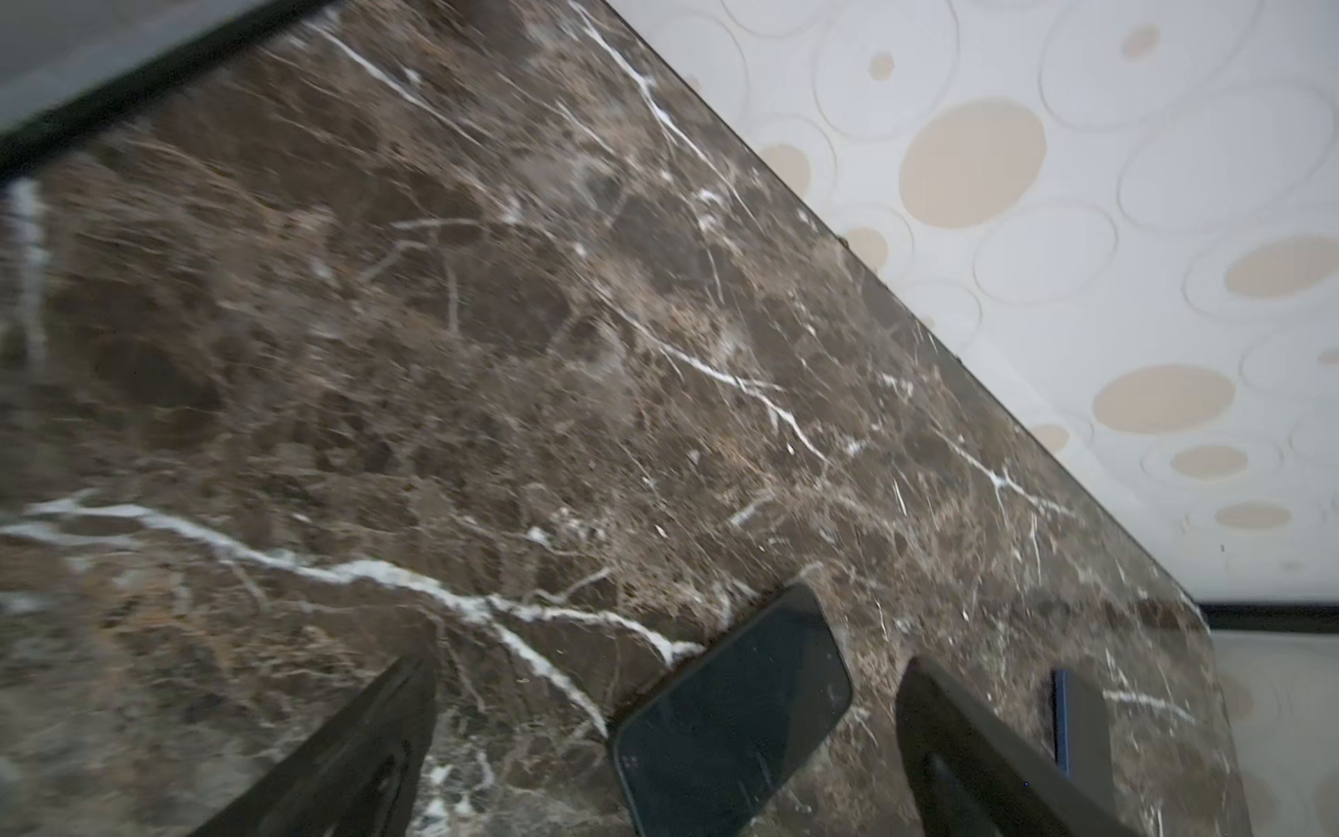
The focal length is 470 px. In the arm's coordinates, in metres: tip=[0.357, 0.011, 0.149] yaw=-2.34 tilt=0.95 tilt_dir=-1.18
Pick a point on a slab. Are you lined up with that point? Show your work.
Slab: pixel (731, 718)
Where the gripper would land, going straight down: (502, 652)
Error right in the picture ≈ 0.116 m
Error up in the picture ≈ -0.034 m
Picture right, in the arm's axes = (cos(yaw), sin(yaw)) = (cos(-2.34), sin(-2.34)) = (-0.696, -0.718)
Picture up, in the arm's axes = (-sin(yaw), cos(yaw)) = (0.718, -0.696)
Move = error right * picture right + error up * picture up = 0.116 * (-0.696, -0.718) + (-0.034) * (0.718, -0.696) = (-0.105, -0.060) m
Goal = tip + move = (0.357, 0.011) + (-0.105, -0.060) = (0.252, -0.049) m
Distance to move = sqrt((-0.105)^2 + (-0.060)^2) = 0.121 m
Lined up (within 0.02 m)? 0.121 >= 0.02, so no
